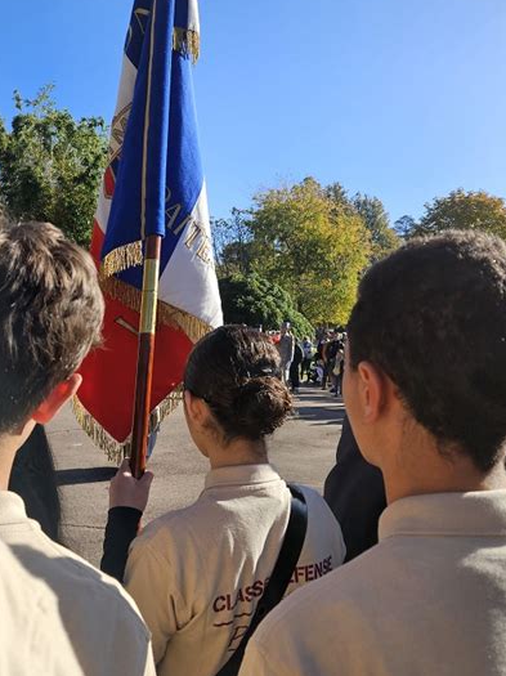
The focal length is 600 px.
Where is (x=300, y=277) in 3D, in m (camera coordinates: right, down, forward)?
(2.34, -2.98, 29.49)

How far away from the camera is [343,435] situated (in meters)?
2.21

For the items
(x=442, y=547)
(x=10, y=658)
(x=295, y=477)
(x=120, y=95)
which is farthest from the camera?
(x=295, y=477)

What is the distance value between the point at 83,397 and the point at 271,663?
10.1 feet

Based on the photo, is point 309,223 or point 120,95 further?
point 309,223

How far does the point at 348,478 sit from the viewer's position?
2.05 m

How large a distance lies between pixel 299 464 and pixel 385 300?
786 cm

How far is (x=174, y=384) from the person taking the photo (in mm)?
3684

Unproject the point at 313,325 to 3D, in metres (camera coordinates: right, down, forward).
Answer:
(3.01, -0.65, 29.96)

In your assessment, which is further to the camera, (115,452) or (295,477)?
(295,477)

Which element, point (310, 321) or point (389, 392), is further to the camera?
point (310, 321)

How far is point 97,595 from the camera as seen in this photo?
89cm

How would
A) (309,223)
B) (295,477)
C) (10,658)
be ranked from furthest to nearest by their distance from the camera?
(309,223), (295,477), (10,658)

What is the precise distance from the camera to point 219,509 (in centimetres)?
160

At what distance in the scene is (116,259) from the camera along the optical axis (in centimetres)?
314

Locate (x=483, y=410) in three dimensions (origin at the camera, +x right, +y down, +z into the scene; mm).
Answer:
(370, 116, 977)

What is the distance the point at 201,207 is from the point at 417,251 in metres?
2.69

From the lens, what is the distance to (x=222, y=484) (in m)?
1.67

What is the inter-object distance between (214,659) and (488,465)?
38.8 inches

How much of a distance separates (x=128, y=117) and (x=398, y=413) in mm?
2953

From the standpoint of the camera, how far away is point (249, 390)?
1.75 m

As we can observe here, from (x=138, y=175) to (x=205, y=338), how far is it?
167 centimetres

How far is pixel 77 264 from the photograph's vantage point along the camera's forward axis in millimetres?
1089
